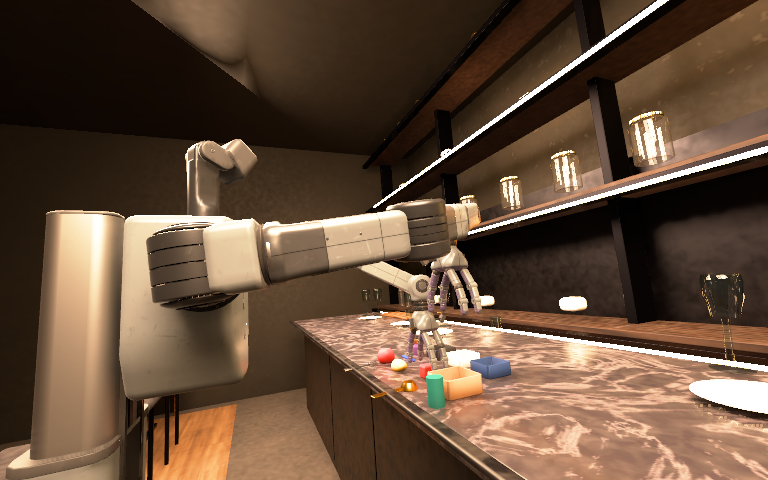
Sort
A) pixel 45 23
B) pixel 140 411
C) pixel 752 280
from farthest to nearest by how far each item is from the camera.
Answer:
1. pixel 45 23
2. pixel 752 280
3. pixel 140 411

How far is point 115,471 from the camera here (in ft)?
1.694

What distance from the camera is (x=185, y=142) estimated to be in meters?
4.066

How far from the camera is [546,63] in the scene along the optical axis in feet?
8.989

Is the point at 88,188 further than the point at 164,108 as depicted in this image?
Yes

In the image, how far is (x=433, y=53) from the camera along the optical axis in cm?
284.8

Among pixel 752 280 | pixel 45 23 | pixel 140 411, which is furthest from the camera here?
pixel 45 23

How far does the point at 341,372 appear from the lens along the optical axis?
2029mm

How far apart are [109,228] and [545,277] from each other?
8.073ft

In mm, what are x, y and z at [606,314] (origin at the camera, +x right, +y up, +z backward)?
(1345, -450, -1953)

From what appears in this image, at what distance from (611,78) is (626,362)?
160.1 cm

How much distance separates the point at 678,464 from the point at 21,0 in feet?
12.306

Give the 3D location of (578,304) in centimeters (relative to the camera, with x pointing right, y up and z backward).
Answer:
(112.7, -37.4, -187.2)

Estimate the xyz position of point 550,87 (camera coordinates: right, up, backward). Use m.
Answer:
(0.938, 0.859, -1.820)

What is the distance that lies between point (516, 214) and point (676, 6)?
3.824 feet

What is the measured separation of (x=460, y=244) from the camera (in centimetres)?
323.7

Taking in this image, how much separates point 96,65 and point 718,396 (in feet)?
13.658

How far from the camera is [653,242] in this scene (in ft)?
5.636

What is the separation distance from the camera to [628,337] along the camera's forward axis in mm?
1497

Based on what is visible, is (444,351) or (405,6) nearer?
(444,351)

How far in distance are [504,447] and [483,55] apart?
2.806m

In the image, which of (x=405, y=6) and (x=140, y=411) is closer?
(x=140, y=411)

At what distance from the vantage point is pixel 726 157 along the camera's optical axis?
113.3 cm
